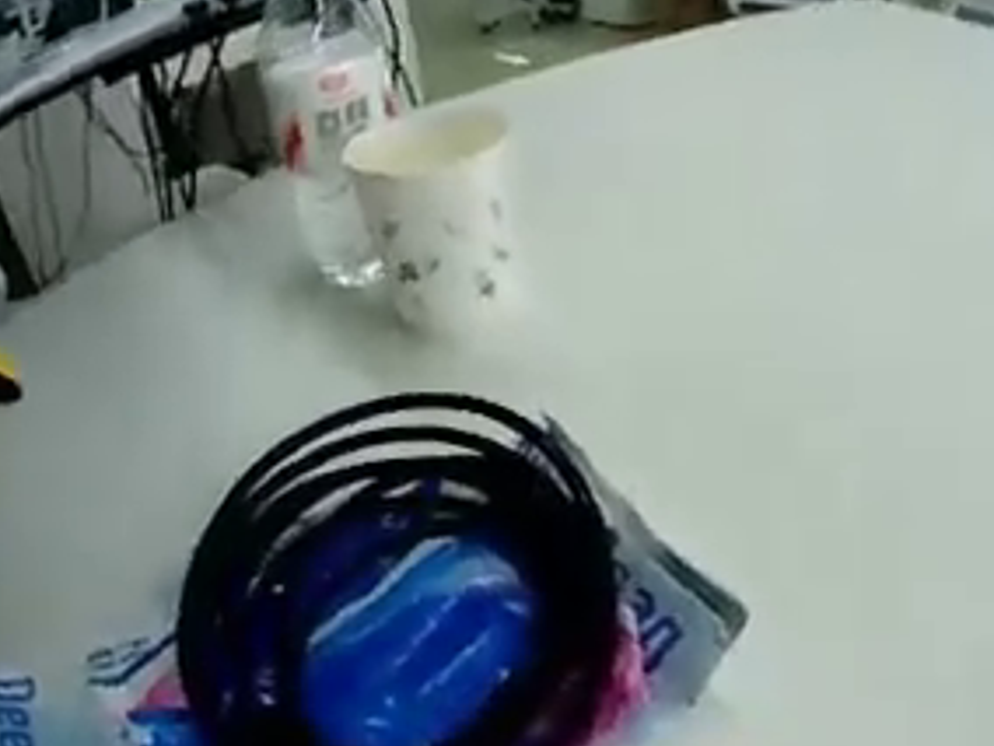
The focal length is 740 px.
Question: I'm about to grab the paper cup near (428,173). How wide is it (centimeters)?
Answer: roughly 5.2 cm

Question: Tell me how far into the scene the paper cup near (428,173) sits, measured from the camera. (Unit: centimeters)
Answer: roughly 24.4 cm

